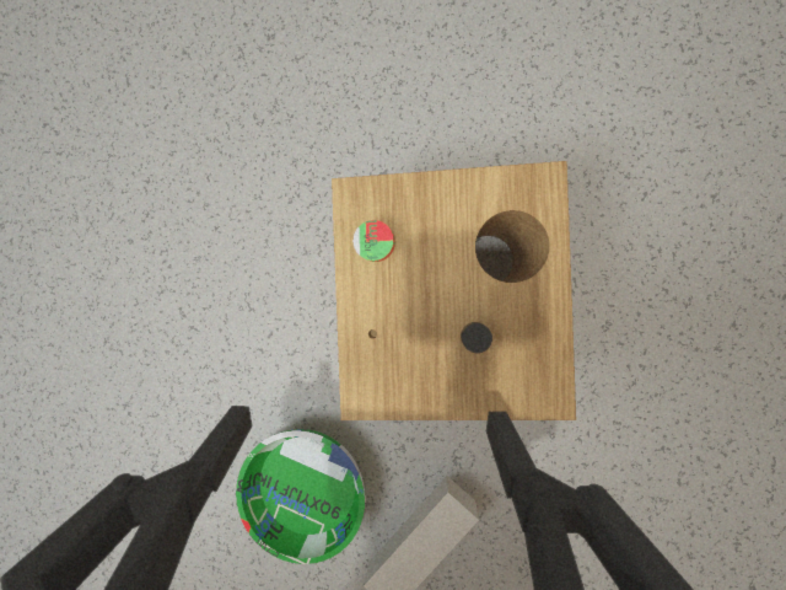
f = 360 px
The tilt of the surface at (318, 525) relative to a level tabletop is 0°.
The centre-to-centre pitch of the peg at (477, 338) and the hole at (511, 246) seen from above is 2 inches.
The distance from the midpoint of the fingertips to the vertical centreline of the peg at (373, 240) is 3 inches.
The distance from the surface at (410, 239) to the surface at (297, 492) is 8 inches.
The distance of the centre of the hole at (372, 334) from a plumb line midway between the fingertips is 1 inch.
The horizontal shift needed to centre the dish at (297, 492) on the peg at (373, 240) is 7 inches.
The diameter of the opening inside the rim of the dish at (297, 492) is 3 inches.
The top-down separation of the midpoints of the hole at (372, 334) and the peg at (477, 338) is 2 inches.
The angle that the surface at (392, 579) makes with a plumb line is 90°.
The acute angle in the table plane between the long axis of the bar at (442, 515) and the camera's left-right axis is 50°.
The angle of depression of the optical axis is 84°.
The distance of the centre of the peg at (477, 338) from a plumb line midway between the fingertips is 2 inches.
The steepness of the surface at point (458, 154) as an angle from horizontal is 0°.
